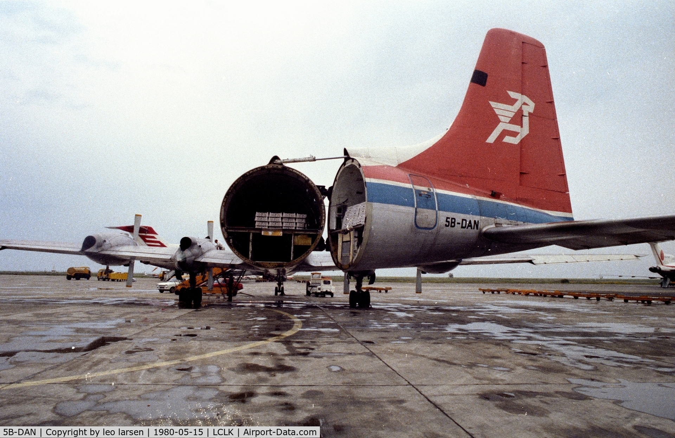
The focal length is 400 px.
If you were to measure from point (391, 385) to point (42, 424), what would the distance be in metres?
3.44

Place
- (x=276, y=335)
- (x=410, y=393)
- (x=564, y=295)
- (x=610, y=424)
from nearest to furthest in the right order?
1. (x=610, y=424)
2. (x=410, y=393)
3. (x=276, y=335)
4. (x=564, y=295)

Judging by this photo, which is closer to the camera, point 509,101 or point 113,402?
point 113,402

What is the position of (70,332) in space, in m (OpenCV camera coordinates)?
(-5.62, 2.40, 8.40)

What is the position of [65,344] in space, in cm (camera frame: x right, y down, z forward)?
(-477, 221, 699)

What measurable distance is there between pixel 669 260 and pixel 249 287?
50.5 m

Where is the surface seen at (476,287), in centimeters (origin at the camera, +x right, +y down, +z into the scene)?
(2005, 986, 5738)

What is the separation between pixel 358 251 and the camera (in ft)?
31.8

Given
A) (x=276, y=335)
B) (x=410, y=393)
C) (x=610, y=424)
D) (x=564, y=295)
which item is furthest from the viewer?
(x=564, y=295)

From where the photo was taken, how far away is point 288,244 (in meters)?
13.9

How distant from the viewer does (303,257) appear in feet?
37.8

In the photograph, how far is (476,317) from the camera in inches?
522

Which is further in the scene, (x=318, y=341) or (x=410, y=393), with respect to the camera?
(x=318, y=341)

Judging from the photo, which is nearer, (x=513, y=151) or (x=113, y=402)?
(x=113, y=402)

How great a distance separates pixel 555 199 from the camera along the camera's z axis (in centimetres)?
1231

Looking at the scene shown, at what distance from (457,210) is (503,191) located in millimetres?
2273

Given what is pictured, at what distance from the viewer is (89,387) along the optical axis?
4426mm

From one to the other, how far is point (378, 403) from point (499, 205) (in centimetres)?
877

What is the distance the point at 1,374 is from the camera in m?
4.91

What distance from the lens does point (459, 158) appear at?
11.5m

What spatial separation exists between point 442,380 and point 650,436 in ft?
7.04

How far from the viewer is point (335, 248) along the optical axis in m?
11.7

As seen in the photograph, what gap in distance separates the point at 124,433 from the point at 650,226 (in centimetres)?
964
